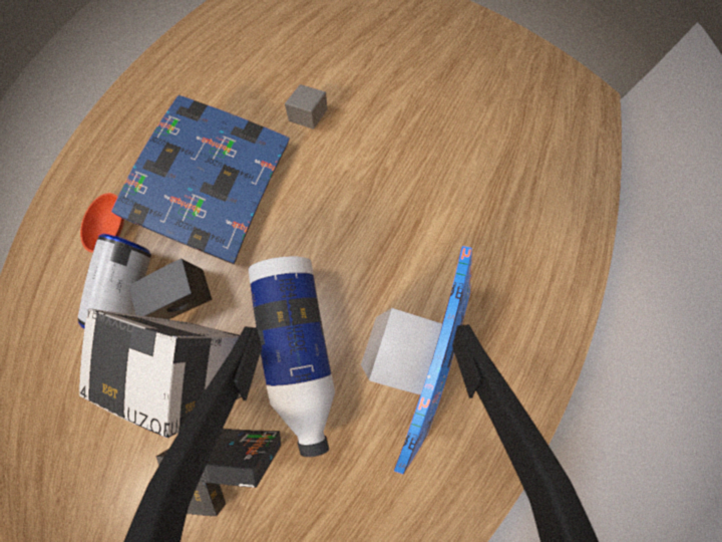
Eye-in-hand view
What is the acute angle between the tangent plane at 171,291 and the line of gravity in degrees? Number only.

90

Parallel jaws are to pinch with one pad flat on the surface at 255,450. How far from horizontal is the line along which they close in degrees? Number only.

0

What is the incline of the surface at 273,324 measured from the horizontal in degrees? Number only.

16

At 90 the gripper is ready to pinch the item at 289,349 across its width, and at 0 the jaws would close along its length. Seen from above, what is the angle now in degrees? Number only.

80

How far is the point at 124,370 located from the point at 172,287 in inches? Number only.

5

